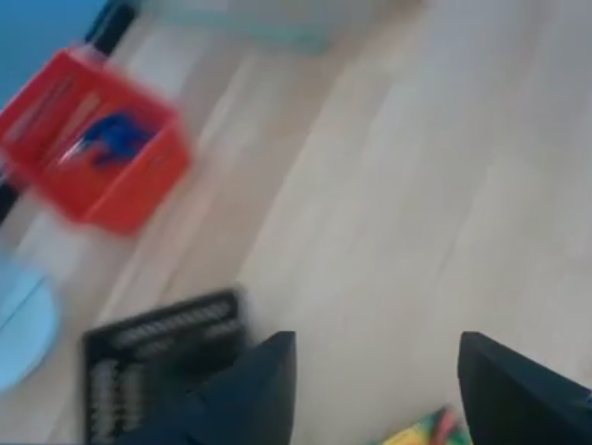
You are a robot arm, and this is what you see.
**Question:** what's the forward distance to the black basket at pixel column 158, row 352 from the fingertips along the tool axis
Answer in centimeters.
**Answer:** Something like 19.8 cm.

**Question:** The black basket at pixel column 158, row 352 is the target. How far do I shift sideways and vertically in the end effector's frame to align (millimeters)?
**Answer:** Move 132 mm left and 112 mm down.

